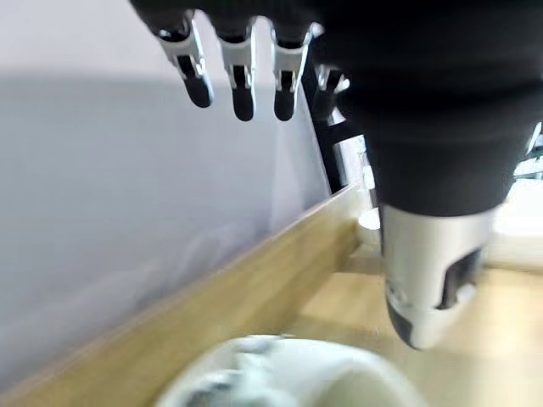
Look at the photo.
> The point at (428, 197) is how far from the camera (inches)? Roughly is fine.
About 3 inches from the camera.
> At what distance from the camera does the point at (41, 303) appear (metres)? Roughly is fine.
Maybe 0.21 metres.
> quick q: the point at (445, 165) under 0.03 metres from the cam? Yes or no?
No
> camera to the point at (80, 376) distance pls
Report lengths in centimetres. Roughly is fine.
About 16 centimetres from the camera.
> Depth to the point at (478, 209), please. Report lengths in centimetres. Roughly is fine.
Around 7 centimetres.
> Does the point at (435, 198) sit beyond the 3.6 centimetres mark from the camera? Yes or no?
Yes
